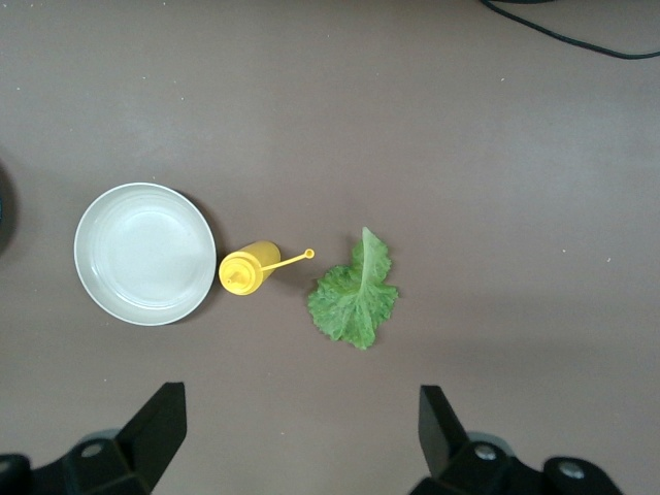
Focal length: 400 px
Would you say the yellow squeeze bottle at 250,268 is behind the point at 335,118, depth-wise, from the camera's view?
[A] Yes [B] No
[B]

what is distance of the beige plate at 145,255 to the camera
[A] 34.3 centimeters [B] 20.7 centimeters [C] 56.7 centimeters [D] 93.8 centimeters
[C]

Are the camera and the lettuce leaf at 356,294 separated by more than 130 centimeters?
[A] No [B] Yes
[A]

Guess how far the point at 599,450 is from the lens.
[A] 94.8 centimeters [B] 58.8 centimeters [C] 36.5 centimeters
[B]

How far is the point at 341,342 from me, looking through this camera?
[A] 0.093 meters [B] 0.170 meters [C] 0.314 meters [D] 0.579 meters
[D]

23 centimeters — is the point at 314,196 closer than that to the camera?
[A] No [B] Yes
[A]

